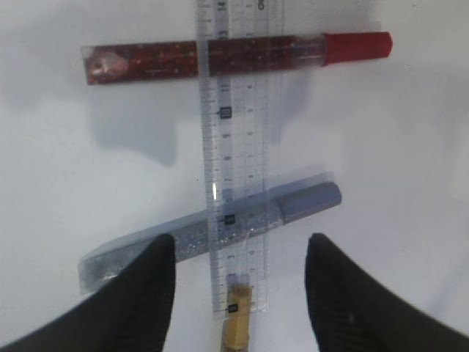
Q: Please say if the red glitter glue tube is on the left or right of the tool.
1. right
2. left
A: 2.
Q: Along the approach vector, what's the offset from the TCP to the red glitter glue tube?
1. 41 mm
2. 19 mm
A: 1.
